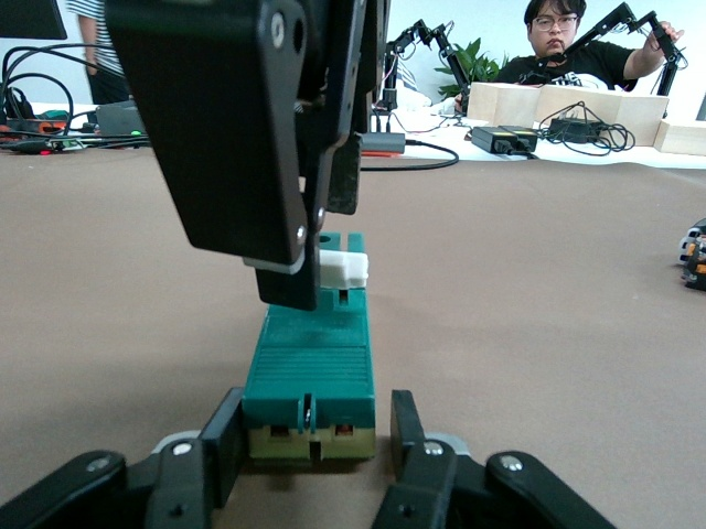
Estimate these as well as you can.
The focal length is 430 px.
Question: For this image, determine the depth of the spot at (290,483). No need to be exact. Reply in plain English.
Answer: 14 centimetres, roughly.

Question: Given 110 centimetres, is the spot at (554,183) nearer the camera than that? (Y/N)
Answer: Y.

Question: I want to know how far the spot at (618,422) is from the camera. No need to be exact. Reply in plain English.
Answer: The depth is 17 centimetres.

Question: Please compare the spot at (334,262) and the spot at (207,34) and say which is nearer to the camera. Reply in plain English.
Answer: The spot at (207,34), I think.

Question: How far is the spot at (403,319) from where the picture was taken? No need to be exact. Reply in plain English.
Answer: That's 23 centimetres.

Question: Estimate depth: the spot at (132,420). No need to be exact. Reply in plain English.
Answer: Roughly 16 centimetres from the viewpoint.

